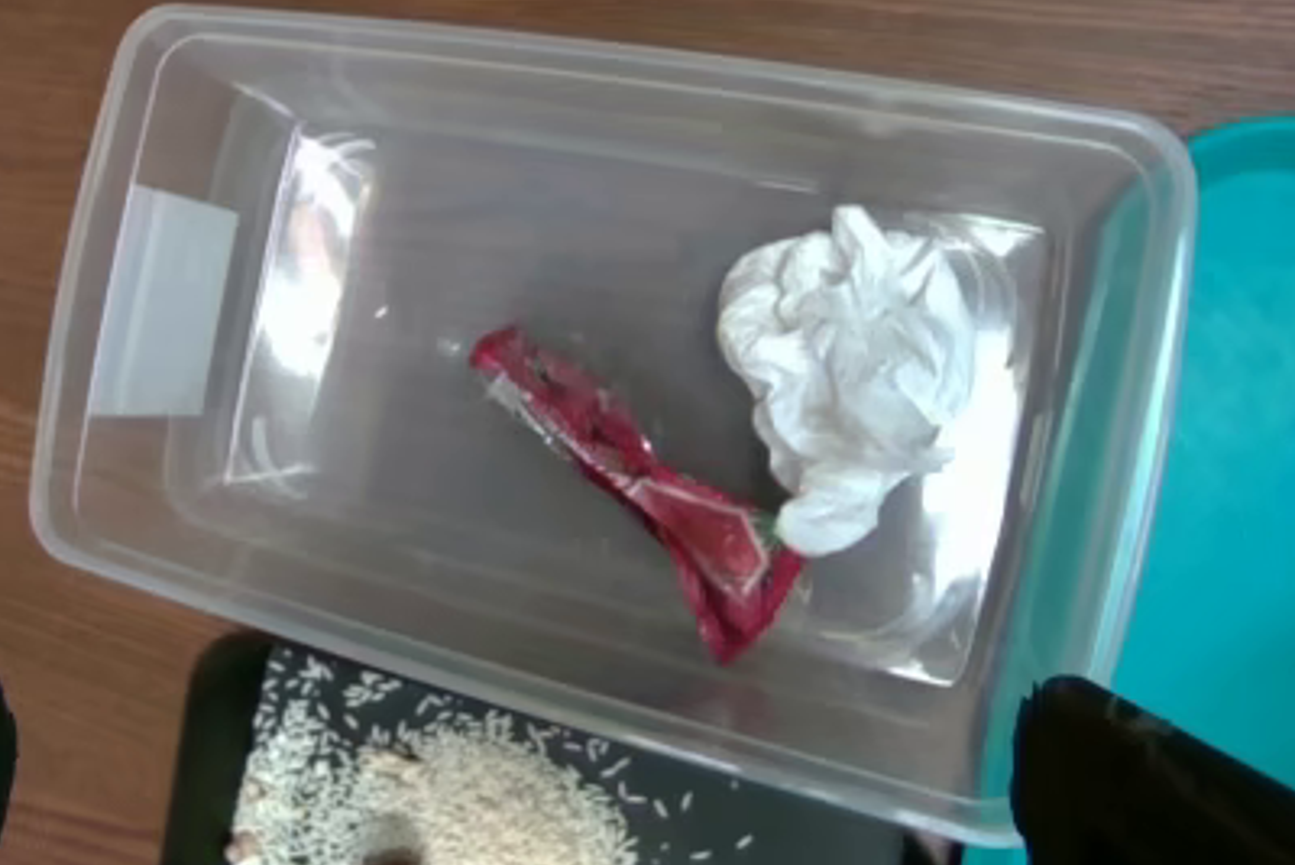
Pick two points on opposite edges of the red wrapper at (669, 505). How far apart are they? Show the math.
Physical size ≈ 13.2 cm
Edge pixels: (516, 327), (770, 621)
Apparent size = √((770 - 516)² + (621 - 327)²) = 389 px
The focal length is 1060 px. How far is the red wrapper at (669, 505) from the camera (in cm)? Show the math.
Distance from the camera = focal length · physical size / apparent size = 1060 · 13.2 / 389 = 36.0 cm
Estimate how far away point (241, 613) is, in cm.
33.5
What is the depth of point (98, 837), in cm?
45.7
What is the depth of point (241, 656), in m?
0.429
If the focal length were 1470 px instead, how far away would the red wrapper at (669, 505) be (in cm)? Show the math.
Distance from the camera = focal length · physical size / apparent size = 1470 · 13.2 / 389 = 49.9 cm
